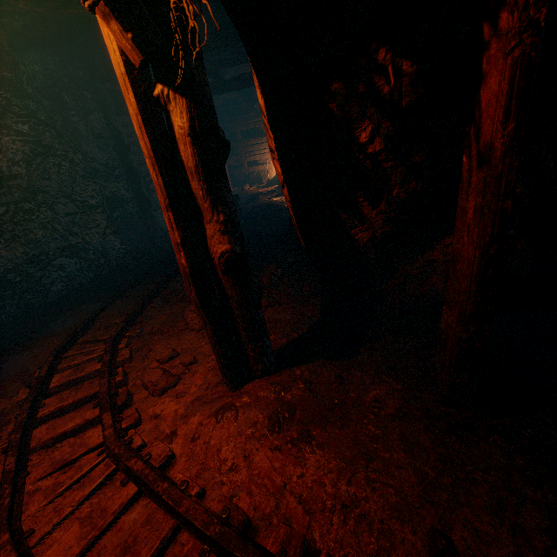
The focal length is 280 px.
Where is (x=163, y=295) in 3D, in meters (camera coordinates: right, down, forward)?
(-2.02, 0.30, 4.88)

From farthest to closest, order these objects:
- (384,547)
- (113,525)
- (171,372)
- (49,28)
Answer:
(49,28) → (171,372) → (113,525) → (384,547)

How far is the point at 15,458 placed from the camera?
2279 millimetres

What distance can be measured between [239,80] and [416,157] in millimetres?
8406

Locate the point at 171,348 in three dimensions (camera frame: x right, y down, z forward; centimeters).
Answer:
(-130, 85, 340)

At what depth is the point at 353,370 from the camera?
2791 mm

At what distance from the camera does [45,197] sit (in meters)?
5.61

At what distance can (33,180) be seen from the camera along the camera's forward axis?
5.37 meters

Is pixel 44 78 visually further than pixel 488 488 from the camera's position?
Yes

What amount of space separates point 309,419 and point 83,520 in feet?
5.59

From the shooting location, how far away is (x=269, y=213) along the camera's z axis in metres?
9.07

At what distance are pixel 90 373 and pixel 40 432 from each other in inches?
30.3

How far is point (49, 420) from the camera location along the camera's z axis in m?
2.88

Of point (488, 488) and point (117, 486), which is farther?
point (117, 486)

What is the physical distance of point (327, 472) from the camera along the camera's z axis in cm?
194

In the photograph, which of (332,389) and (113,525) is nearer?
(113,525)

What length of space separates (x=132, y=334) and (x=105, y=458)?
183 cm

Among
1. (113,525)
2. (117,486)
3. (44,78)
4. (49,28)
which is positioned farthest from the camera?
(44,78)

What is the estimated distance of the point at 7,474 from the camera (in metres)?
2.16

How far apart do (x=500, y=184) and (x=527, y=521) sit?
69.8 inches

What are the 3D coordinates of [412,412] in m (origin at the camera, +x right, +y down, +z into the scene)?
(1.07, 1.07, 2.22)

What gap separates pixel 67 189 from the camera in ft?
19.6

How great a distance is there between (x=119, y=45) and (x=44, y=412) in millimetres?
3279
